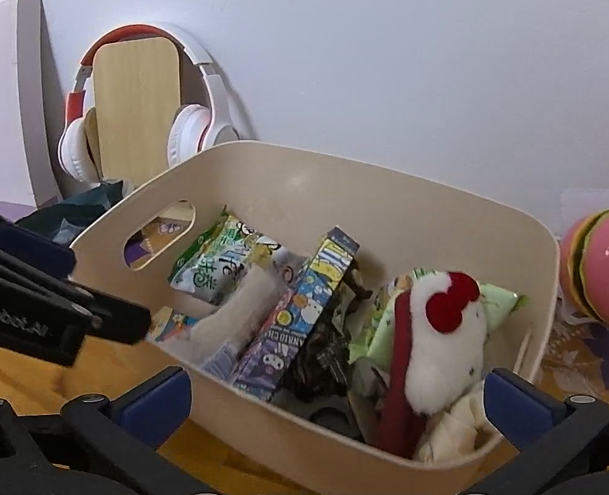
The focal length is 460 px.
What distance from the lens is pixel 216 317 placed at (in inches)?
12.43

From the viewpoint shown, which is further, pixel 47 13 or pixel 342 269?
pixel 47 13

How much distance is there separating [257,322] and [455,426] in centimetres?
16.3

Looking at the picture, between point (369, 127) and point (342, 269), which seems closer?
point (342, 269)

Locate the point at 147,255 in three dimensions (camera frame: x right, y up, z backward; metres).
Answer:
(-0.170, -0.008, -0.472)

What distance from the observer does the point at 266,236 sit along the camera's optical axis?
433 mm

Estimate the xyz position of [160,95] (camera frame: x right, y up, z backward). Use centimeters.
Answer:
(-16.1, 16.7, -46.8)

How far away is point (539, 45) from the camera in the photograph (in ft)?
1.105

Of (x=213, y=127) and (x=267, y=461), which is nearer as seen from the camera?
(x=267, y=461)

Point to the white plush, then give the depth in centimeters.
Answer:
(445,344), 21.3 centimeters

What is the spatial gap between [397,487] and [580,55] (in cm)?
37.4

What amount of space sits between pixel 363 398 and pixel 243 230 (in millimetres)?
191

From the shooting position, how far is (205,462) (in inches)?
11.20

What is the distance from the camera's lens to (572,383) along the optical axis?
30.1 centimetres

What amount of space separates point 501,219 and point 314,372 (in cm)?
16.5

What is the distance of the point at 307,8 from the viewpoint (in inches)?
15.71

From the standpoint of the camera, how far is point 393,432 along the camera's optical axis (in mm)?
218

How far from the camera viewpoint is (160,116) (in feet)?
1.564
